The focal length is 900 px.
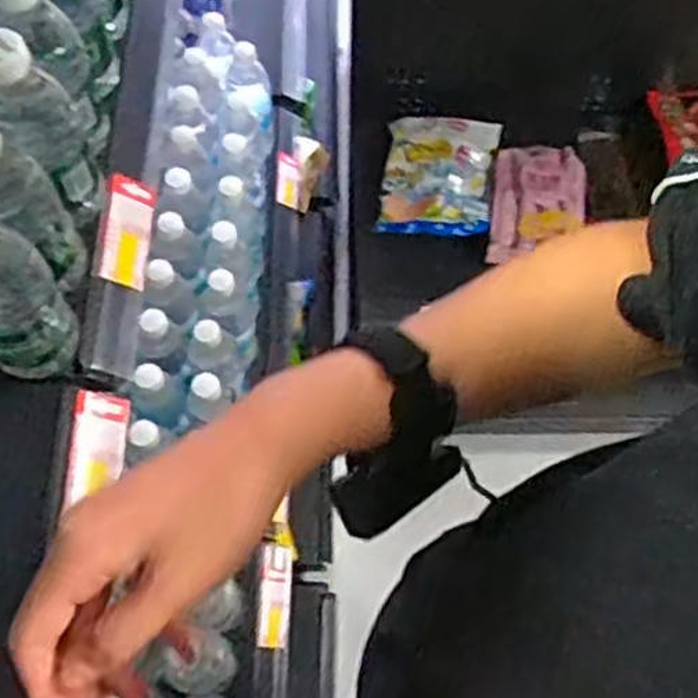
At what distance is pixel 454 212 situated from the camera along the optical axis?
1.258 meters

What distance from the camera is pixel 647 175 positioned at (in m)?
1.279

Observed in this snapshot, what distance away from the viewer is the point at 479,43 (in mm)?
1248

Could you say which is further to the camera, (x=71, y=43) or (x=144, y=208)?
(x=144, y=208)

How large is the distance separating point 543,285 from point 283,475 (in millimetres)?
167

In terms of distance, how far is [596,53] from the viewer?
1239mm

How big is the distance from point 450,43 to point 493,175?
201mm

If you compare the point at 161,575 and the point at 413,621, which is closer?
the point at 161,575

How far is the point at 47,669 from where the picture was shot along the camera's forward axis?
38.9 centimetres

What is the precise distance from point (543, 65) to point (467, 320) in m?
0.931

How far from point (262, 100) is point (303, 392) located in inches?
34.70

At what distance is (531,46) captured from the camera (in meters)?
1.238

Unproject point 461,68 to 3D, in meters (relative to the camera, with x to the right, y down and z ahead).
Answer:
(0.171, -0.425, 1.323)

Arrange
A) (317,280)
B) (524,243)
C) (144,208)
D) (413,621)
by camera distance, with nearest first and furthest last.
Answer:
(413,621) → (144,208) → (524,243) → (317,280)

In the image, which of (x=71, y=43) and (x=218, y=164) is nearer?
(x=71, y=43)

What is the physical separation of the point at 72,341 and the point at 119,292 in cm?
7.3

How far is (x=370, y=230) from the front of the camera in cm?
126.1

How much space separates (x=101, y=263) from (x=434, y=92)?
85.6 centimetres

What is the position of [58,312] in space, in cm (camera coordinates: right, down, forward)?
(-19.4, -2.6, 60.2)

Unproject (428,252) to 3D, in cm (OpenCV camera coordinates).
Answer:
(11.3, -13.8, 126.4)

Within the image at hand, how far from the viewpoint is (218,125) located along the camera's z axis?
45.80 inches

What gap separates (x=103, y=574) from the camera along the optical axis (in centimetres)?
38.5

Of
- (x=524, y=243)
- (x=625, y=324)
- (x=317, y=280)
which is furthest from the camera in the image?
(x=317, y=280)
